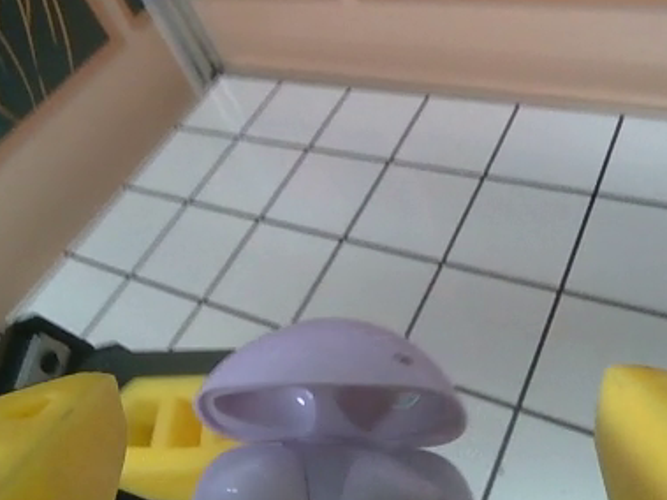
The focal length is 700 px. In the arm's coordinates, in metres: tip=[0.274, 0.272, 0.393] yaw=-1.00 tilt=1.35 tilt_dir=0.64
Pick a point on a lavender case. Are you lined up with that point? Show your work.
Lavender case: at (333, 405)
Where the gripper would land, going straight down: (413, 498)
Gap right in the picture: about -0.010 m
Gap up in the picture: about 0.012 m
Picture right, in the arm's axes = (cos(yaw), sin(yaw)) = (cos(-1.00), sin(-1.00)) = (0.540, -0.841)
Picture up, in the arm's axes = (-sin(yaw), cos(yaw)) = (0.841, 0.540)
Move = gap right * picture right + gap up * picture up = -0.010 * (0.540, -0.841) + 0.012 * (0.841, 0.540) = (0.005, 0.015) m
Goal = tip + move = (0.274, 0.272) + (0.005, 0.015) = (0.279, 0.287) m
Distance to move = sqrt(0.005^2 + 0.015^2) = 0.016 m
Lined up (within 0.02 m)? 0.016 < 0.02, so yes
